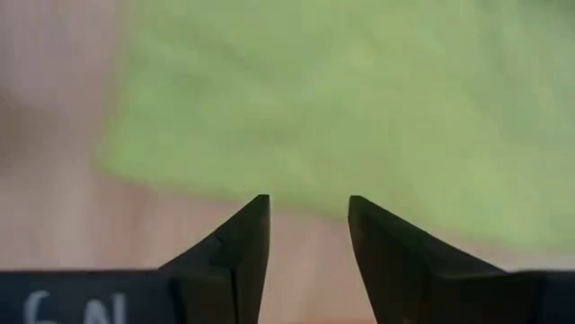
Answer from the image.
**How far apart are the point at (102, 114) and the point at (319, 270) in real space, point to point?**
5.7 inches

**The point at (319, 270) is further than the point at (110, 132) by how much?**
1.0 inches

**Distance between the point at (163, 20) and the point at (21, 148) please**
3.8 inches

**Guess how far the point at (409, 103) is from the lens.**
6.2 inches

**Work out how far the point at (163, 20) is from the camera's viewpoint.**
5.5 inches

**How much distance separates the camera from the point at (164, 202)?**
6.1 inches

